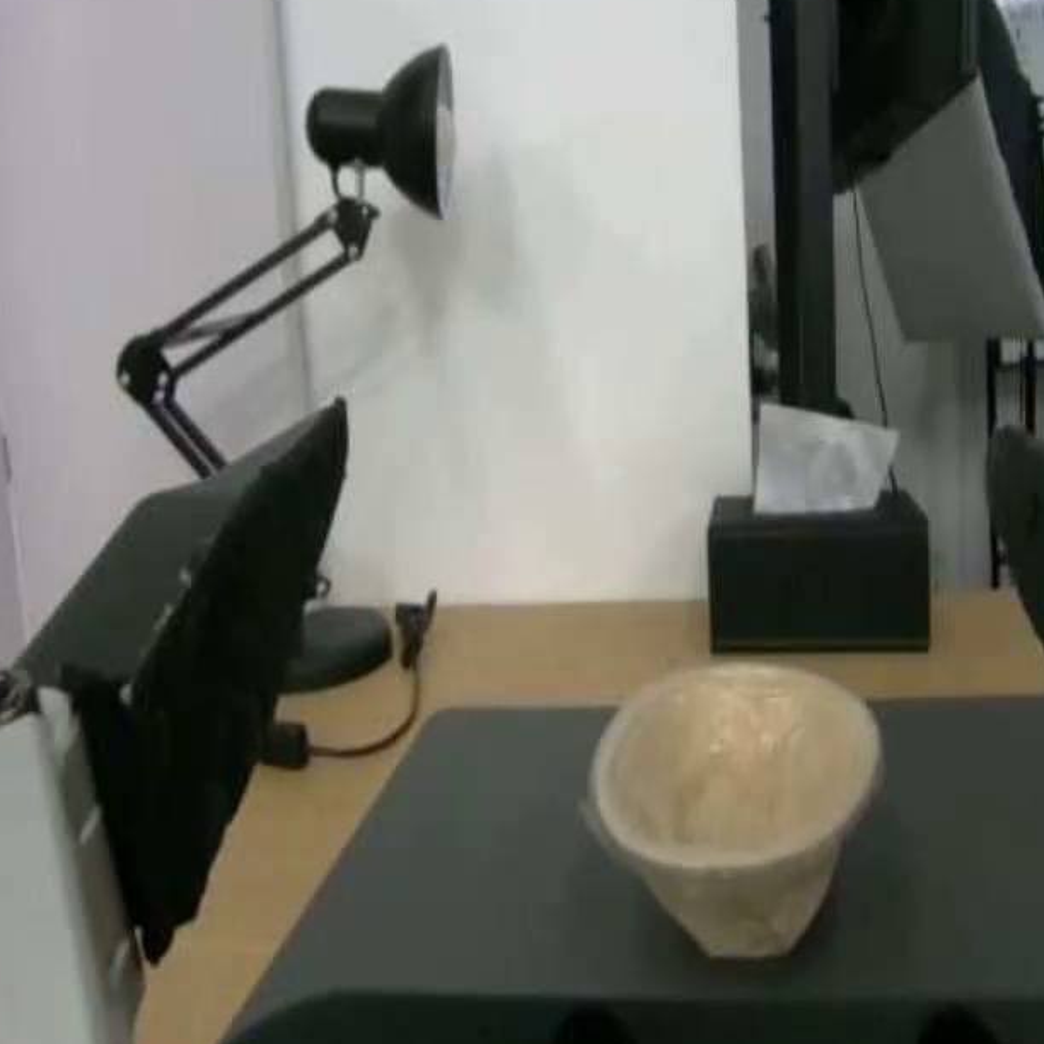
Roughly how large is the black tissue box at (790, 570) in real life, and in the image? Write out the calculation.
Physical size: about 19.8 cm
Edges: (708, 571), (928, 569)
Size in the image = sqrt((928 - 708)^2 + (571 - 569)^2) = 220 px
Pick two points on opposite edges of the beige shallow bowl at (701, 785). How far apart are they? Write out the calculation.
Physical size: about 14.4 cm
Edges: (603, 738), (839, 851)
Size in the image = sqrt((839 - 603)^2 + (851 - 738)^2) = 262 px
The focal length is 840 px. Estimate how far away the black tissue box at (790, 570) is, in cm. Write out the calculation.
Depth = focal length * physical size / size in the image = 840 * 19.8 / 220 = 75.6 cm
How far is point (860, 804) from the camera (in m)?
0.403
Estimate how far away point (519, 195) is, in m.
0.951
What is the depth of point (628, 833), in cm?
40.7
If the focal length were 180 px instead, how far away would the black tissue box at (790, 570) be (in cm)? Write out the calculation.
Depth = focal length * physical size / size in the image = 180 * 19.8 / 220 = 16.2 cm
